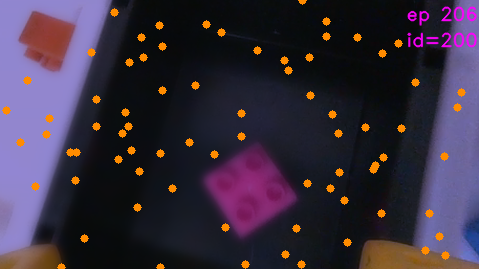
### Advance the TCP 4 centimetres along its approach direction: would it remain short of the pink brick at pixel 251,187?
yes

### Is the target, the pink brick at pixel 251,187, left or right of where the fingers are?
right

